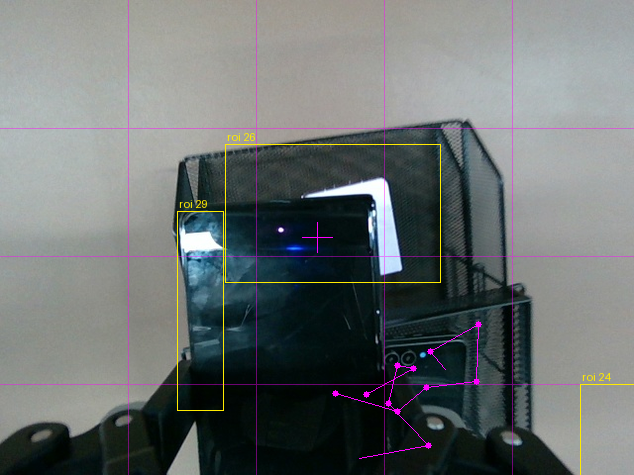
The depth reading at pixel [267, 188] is 39 cm.
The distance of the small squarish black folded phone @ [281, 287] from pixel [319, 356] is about 3 cm.
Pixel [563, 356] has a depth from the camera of 48 cm.
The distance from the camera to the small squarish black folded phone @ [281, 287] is 14 cm.
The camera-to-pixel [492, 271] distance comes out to 32 cm.
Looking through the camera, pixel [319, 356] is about 14 cm away.
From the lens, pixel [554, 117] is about 41 cm away.
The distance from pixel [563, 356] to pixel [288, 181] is 40 cm.
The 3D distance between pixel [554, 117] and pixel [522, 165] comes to 6 cm.
